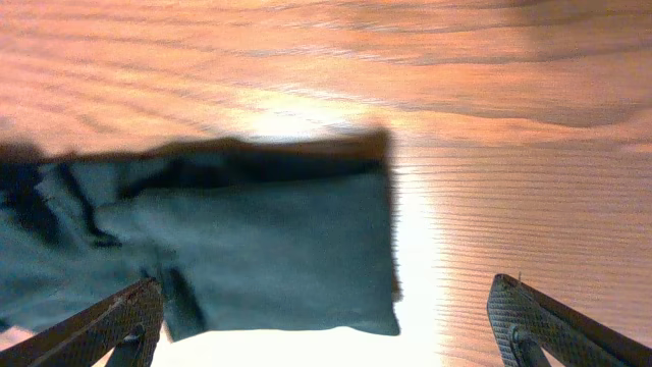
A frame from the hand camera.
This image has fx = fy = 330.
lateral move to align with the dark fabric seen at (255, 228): left 4.5 centimeters
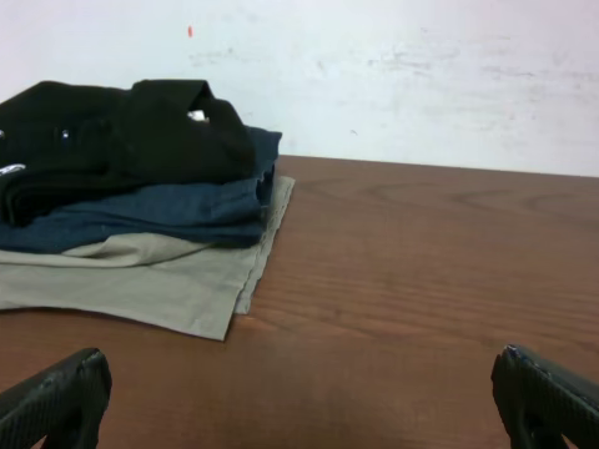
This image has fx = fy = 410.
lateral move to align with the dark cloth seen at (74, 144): left 19.7 centimeters
